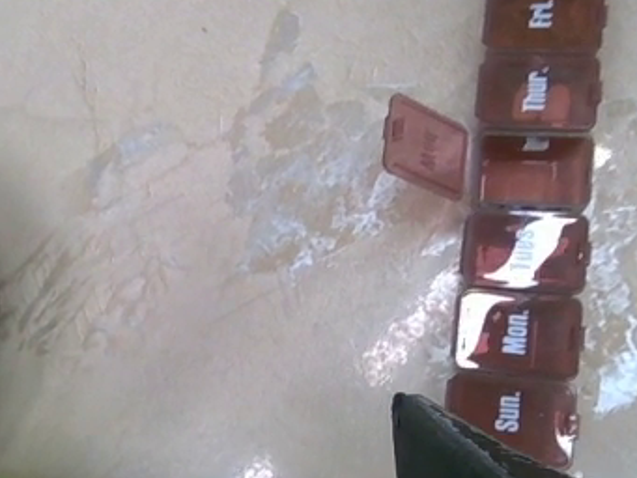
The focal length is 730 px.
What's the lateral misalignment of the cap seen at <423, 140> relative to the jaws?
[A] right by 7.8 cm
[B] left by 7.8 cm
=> A
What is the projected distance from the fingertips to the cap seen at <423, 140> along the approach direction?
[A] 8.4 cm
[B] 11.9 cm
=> B
